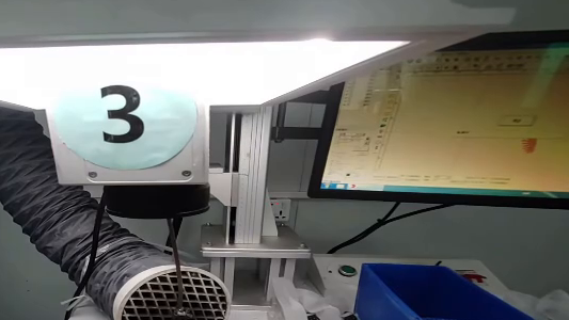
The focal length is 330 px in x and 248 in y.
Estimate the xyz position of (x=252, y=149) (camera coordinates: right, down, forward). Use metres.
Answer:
(-0.048, -0.021, 0.539)

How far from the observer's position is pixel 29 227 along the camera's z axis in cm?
46.0

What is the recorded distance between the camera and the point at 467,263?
0.751 m

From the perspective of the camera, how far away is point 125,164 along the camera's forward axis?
0.636 feet

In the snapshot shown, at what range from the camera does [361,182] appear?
0.549m

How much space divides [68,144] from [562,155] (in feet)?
1.973

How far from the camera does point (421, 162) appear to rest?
0.552 metres

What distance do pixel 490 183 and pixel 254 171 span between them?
31.2 centimetres

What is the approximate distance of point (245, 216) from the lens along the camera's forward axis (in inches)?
21.63

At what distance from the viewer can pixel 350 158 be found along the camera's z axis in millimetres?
541

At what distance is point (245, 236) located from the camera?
0.552 m

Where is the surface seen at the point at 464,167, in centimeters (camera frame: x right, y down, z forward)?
(22.9, 2.4, 56.1)

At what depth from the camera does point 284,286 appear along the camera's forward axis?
0.538m

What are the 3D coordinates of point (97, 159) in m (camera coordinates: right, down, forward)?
(-0.111, -0.005, 0.190)

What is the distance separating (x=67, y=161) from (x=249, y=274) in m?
0.586
